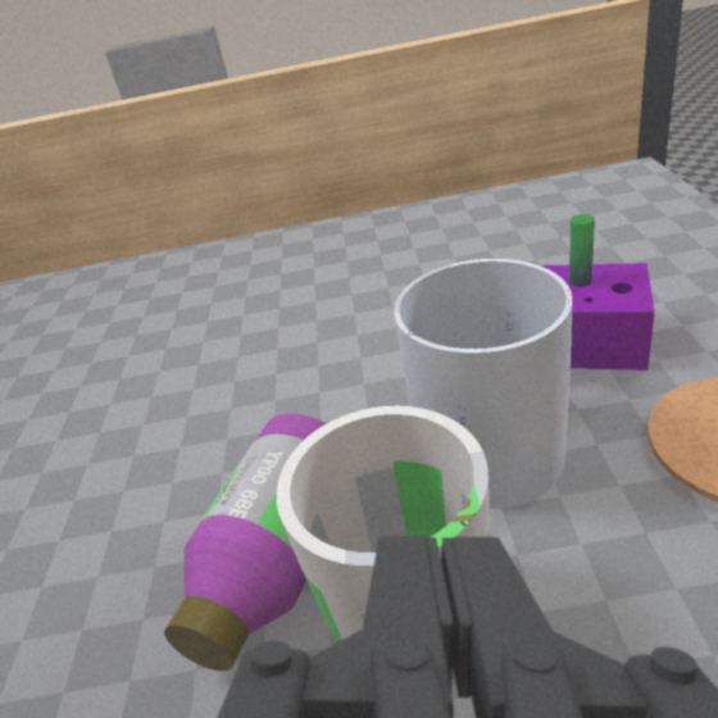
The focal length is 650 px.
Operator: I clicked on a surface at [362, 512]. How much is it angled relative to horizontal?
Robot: About 86°
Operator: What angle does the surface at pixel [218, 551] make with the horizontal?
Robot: About 32°
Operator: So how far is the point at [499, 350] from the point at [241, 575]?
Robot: About 5 inches
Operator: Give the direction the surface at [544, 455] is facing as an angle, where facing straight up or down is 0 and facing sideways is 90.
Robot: About 88°
